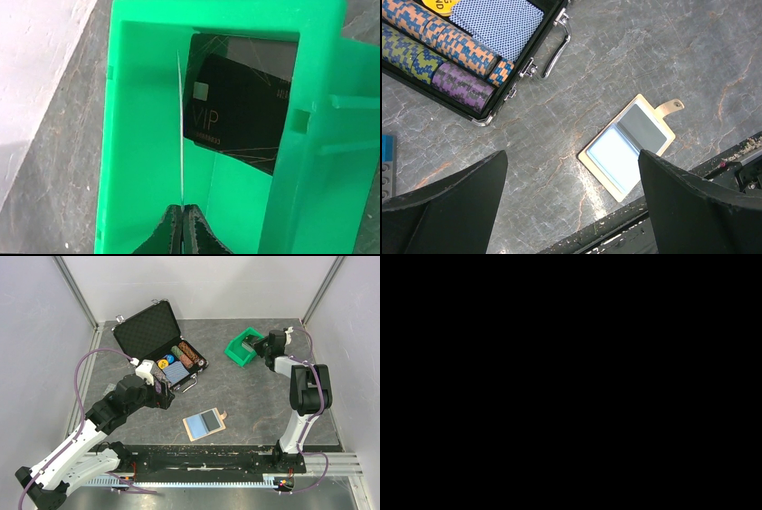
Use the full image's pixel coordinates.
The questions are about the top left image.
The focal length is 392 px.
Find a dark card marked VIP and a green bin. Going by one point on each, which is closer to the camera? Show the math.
Dark card marked VIP: pixel (237, 112), depth ≈ 18.6 cm
Green bin: pixel (140, 131), depth ≈ 20.8 cm
Compare the depths: 18.6 < 20.8
Closer: dark card marked VIP
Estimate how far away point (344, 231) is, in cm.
17.3
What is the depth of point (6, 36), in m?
0.35
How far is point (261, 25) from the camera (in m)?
0.12
